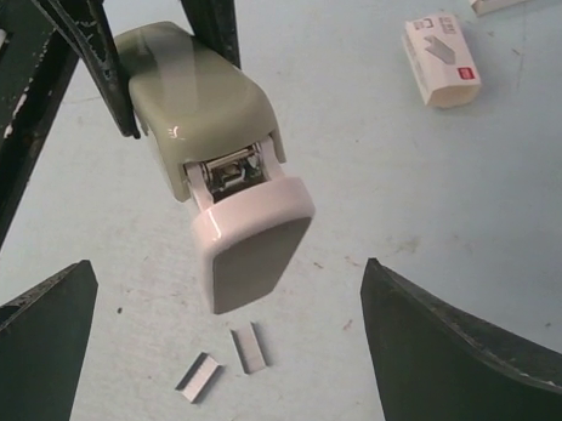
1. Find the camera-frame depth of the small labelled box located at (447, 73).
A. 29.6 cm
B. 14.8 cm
A. 29.6 cm
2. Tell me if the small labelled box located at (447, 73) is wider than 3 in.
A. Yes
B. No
B. No
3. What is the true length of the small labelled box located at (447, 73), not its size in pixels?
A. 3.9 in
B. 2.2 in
B. 2.2 in
